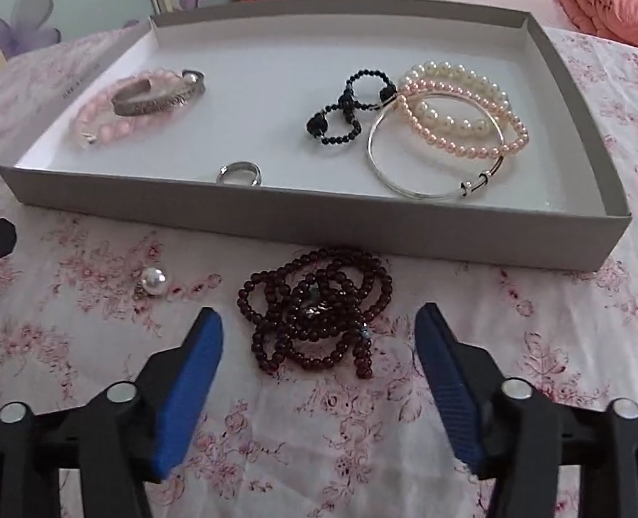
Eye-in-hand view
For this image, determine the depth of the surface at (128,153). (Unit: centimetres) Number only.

21.6

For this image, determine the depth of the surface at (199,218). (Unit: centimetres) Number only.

16.2

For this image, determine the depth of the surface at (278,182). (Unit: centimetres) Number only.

18.6

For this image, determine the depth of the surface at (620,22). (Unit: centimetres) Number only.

64.0

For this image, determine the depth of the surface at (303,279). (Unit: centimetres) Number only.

14.9

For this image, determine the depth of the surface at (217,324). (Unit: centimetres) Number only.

11.4

